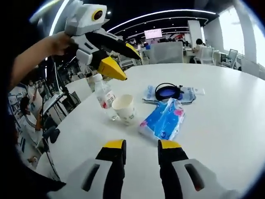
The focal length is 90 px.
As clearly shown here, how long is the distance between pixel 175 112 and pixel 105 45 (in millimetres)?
266

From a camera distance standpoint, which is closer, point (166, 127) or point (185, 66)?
point (166, 127)

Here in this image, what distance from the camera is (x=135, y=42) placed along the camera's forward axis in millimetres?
2960

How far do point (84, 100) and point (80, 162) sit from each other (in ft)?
1.606

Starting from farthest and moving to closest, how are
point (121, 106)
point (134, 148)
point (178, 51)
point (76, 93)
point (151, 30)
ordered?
point (151, 30)
point (76, 93)
point (178, 51)
point (121, 106)
point (134, 148)

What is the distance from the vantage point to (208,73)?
0.511m

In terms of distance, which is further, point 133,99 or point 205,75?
point 205,75

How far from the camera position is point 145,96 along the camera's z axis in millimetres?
387

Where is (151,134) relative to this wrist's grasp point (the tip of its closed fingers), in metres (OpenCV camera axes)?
(0.022, 0.033, 0.097)

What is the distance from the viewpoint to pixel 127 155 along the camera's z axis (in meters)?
0.206

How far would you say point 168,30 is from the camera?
12.987ft

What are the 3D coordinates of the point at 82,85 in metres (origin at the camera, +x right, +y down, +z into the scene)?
(-1.381, -0.377, 1.797)

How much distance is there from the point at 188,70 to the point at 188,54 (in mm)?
1934

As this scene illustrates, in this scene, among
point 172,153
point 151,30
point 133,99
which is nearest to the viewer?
point 172,153

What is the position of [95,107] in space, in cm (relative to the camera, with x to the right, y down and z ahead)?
(-24.7, 3.2, 45.2)

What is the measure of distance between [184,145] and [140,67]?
0.919 m

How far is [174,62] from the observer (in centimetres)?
90.0

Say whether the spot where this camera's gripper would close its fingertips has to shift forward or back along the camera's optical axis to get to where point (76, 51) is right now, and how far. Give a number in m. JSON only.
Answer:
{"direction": "back", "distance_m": 0.033}

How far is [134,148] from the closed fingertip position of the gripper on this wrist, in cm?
12.2

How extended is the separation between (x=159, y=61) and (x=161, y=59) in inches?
1.27

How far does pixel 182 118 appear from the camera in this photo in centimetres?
25.2

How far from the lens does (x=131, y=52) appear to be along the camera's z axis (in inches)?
7.05

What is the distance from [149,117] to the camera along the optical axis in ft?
0.865

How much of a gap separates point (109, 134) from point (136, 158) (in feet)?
0.438

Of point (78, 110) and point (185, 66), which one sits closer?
point (78, 110)

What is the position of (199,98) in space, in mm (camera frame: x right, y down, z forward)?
(259, -11, 318)

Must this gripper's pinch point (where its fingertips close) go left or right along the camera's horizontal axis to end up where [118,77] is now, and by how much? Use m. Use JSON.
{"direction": "left", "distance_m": 0.045}
